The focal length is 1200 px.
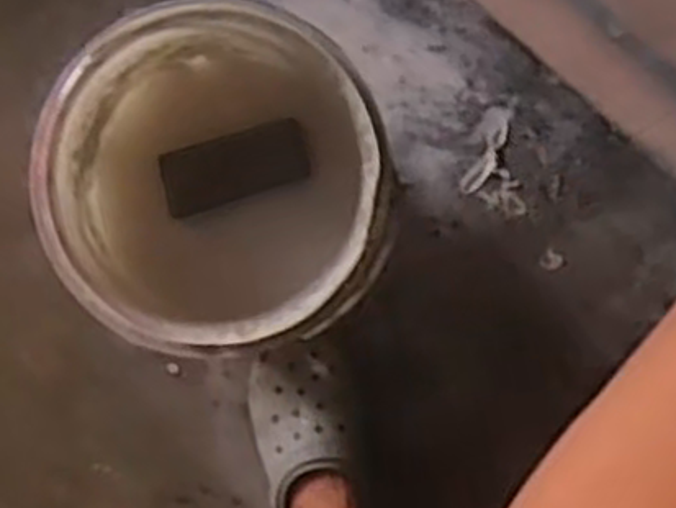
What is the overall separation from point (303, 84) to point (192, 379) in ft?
1.15

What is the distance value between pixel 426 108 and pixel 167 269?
1.095 feet

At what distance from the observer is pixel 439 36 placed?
1.29 meters

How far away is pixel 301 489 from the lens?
1.24m

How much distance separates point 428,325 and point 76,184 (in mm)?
414

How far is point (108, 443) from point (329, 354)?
0.848 feet

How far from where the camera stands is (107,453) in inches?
50.88

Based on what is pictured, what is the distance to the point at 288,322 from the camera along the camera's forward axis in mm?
1031

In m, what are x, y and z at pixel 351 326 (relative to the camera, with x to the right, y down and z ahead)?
(0.013, 0.077, 1.296)

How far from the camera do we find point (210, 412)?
1.30m

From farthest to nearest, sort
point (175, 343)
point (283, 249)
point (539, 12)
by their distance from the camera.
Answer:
point (283, 249), point (175, 343), point (539, 12)

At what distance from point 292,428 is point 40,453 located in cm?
27.7

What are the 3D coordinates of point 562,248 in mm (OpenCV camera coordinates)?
(238, -7, 1306)

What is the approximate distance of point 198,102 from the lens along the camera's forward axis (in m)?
1.18

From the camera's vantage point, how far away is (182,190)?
3.898 feet

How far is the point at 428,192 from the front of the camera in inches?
51.27

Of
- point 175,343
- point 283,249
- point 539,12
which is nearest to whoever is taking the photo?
point 539,12

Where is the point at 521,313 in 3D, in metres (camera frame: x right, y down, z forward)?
(0.195, 0.063, 1.313)

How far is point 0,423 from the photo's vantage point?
128.3 centimetres

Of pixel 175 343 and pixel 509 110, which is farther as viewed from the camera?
pixel 509 110

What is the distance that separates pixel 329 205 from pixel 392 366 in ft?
0.68
